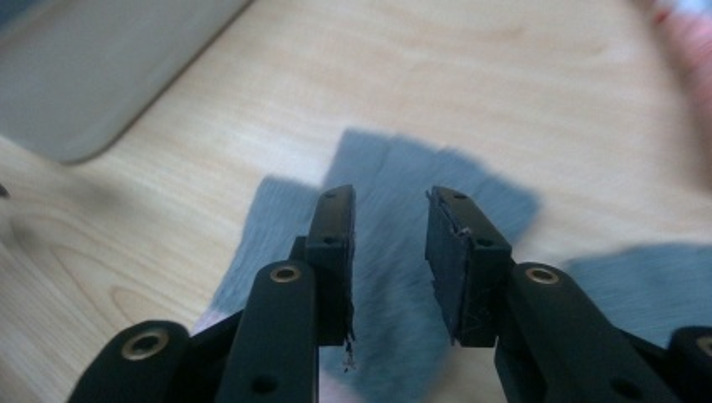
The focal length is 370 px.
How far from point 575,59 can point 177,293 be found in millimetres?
229

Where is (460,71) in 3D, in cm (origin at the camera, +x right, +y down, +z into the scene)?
(5.8, -7.1, 20.0)

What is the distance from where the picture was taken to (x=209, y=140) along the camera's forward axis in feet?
0.67

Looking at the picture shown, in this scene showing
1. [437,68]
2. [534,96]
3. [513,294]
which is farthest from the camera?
[437,68]

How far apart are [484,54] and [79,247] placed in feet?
0.78

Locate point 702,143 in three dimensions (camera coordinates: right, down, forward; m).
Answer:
(0.150, -0.025, 0.157)

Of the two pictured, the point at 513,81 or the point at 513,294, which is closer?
the point at 513,294

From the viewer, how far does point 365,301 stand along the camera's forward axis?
134mm

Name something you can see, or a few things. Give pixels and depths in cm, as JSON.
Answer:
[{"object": "grey glove", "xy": [395, 284], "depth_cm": 13.3}]

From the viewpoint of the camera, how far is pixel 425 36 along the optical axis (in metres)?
0.22

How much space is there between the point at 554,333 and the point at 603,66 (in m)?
0.19

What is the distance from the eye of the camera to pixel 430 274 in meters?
0.13

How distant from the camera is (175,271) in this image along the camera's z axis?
0.550ft

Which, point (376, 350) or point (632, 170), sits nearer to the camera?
point (376, 350)

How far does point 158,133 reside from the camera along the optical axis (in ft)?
0.70

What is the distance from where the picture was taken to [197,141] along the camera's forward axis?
206 millimetres

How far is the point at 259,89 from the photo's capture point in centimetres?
21.8

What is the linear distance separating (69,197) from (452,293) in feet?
0.71
